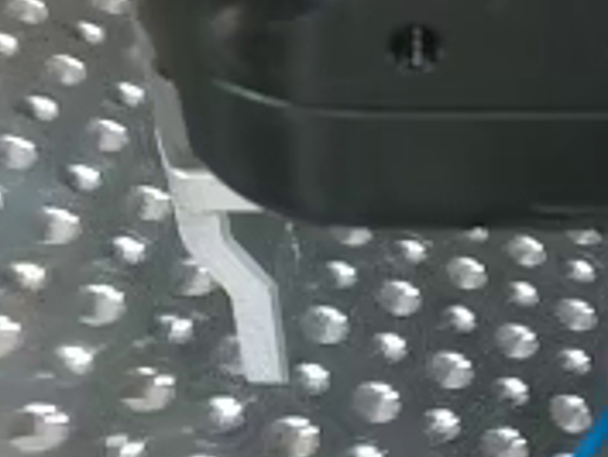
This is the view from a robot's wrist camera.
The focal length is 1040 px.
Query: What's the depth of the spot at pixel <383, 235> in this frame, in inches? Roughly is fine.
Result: Approximately 9in.
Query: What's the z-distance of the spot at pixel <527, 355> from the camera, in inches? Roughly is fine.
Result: 9in from the camera.
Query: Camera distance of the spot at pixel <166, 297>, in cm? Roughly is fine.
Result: Roughly 21cm from the viewpoint.
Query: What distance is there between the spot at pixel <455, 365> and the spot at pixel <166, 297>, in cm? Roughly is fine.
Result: approx 6cm
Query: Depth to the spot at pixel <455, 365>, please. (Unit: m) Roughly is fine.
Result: The depth is 0.22m.
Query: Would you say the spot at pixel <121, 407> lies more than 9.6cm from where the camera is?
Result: yes
